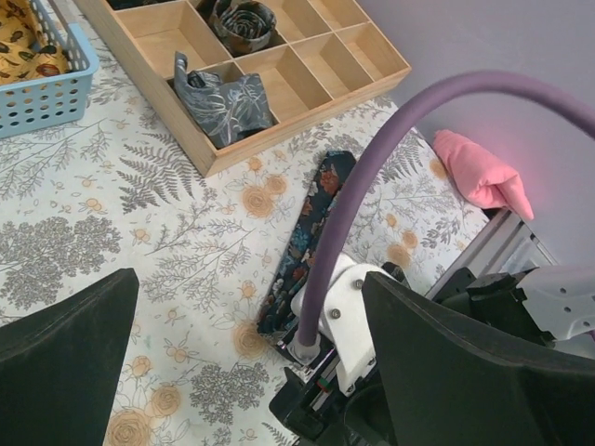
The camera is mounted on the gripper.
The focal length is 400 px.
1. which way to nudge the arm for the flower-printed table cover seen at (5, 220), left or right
left
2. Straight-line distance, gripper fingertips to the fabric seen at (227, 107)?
32 cm
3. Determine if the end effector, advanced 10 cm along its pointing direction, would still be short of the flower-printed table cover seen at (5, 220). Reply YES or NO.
YES
